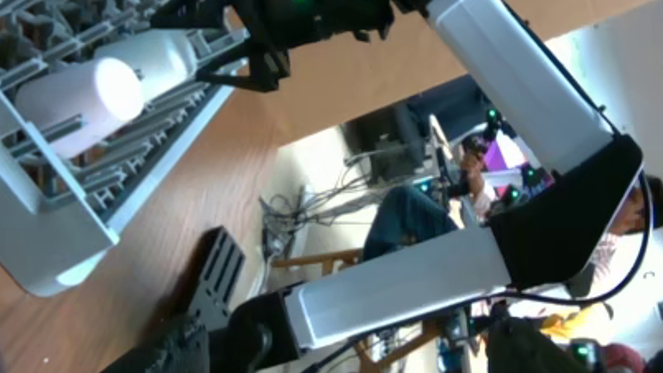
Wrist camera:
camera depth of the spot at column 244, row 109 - 0.915 metres.
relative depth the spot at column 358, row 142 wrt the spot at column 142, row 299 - 3.199 metres.
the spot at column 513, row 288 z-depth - 0.426 metres.
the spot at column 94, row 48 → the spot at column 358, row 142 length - 3.211 metres.
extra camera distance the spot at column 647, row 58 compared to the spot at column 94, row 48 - 2.835 metres.
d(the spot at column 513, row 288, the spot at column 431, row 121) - 2.901 metres.
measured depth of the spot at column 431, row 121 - 3.249 metres.
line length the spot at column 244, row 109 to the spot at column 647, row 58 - 3.438 metres.
